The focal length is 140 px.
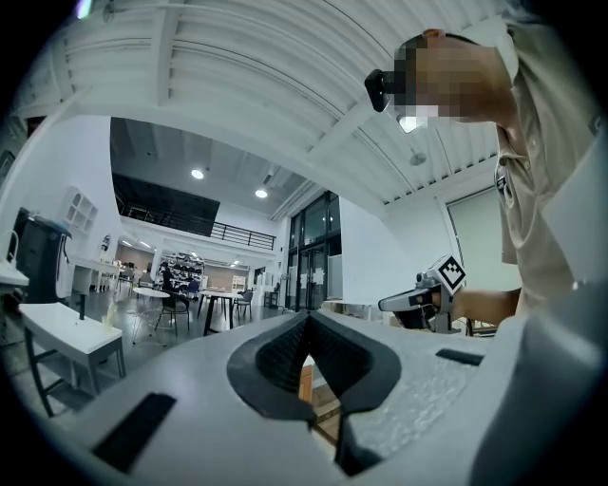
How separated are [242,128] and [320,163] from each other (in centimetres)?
104.6

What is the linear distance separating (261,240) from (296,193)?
337.1cm

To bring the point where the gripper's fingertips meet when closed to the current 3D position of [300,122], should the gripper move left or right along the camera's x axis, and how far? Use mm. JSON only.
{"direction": "left", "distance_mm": 68}

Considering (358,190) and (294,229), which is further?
(294,229)

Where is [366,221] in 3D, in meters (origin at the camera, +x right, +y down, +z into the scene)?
(1.446, -0.483, 3.282)

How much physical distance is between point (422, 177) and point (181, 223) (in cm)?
909.6

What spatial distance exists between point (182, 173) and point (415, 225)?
30.820ft

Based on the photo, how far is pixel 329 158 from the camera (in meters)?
1.764

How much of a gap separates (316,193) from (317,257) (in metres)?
2.583

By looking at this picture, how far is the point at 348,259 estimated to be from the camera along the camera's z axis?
3518 millimetres

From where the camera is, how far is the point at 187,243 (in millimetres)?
5406

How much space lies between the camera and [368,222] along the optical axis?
10.592 feet

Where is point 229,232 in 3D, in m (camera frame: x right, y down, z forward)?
(-3.953, -0.498, 6.894)

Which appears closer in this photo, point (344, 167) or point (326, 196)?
point (344, 167)

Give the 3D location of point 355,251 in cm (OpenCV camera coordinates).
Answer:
(120.8, 22.9, 337.5)

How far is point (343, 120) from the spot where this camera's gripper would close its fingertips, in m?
1.795

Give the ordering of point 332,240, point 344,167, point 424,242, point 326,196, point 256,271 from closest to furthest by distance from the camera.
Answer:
point 344,167
point 424,242
point 332,240
point 326,196
point 256,271

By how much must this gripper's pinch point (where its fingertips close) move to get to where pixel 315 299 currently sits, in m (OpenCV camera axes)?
(0.333, 1.948, 4.635)

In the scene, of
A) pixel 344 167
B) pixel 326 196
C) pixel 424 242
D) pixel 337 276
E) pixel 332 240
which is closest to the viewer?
pixel 344 167

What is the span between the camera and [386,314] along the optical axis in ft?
7.234

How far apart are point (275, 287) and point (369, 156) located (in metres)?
6.627

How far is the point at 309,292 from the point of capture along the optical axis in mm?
5007

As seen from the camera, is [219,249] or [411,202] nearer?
[411,202]

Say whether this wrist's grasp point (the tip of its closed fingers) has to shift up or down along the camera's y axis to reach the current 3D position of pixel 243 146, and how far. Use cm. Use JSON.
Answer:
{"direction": "up", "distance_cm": 113.2}

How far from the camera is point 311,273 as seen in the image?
5.198 m

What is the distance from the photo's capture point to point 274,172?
16.503 feet

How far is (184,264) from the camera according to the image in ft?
17.242
